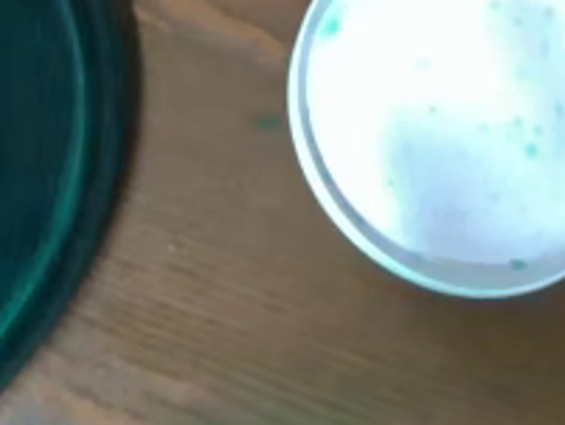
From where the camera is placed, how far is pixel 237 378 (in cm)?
41.1

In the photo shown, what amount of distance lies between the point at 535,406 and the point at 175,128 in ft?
0.71

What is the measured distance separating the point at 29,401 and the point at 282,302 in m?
0.11

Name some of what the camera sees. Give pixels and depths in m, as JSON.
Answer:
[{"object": "top plate", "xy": [473, 108], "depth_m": 0.451}]

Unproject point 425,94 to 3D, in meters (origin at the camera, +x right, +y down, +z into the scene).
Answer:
(0.072, -0.059, 0.447)

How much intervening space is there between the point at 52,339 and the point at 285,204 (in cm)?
11.6

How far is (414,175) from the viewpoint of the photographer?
1.438 feet

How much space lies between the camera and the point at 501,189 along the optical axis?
1.462 ft

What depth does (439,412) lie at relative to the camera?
16.75 inches

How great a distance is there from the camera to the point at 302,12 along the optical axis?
45.4cm

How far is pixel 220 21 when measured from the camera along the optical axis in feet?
1.46

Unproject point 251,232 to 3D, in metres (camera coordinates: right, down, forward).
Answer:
(-0.013, 0.008, 0.426)

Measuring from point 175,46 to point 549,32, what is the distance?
7.61 inches

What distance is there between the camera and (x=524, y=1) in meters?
0.46

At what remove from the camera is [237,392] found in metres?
0.41
